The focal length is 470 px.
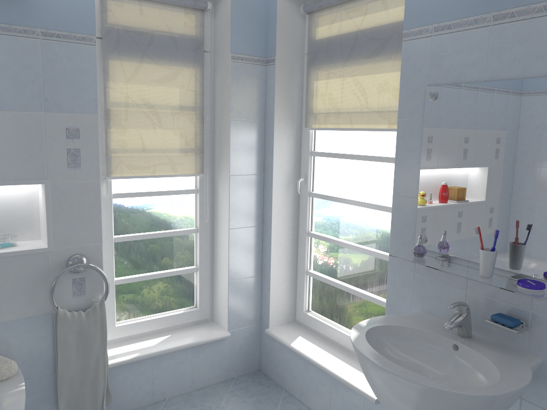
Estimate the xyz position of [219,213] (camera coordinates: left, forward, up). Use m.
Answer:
(0.34, 3.01, -0.05)

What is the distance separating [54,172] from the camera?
91.2 inches

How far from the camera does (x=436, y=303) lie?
2.00 meters

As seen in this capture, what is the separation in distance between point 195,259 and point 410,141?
1609 mm

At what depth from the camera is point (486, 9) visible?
173cm

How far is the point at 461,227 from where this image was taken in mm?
1871

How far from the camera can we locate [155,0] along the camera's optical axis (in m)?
2.63

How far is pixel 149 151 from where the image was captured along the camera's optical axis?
2745 millimetres

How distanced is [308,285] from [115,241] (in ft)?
4.02

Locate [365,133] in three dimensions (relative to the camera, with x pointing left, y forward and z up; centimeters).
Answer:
(-49, 256, 39)

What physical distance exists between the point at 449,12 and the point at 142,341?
7.81 ft

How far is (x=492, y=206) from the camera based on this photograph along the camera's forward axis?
1.76 meters

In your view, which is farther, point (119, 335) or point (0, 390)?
point (119, 335)

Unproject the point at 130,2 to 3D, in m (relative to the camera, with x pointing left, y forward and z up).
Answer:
(0.78, 2.57, 1.10)

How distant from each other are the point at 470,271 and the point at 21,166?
2.02 m

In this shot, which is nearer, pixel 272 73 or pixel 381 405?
pixel 381 405

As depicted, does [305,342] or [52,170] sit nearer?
[52,170]

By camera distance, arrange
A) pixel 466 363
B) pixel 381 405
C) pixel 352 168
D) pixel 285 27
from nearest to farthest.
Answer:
pixel 466 363, pixel 381 405, pixel 352 168, pixel 285 27

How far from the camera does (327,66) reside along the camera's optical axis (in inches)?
107

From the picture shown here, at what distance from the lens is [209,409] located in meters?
2.75

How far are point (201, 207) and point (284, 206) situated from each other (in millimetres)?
529

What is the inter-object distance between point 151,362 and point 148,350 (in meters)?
0.08

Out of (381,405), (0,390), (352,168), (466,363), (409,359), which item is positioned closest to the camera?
(466,363)
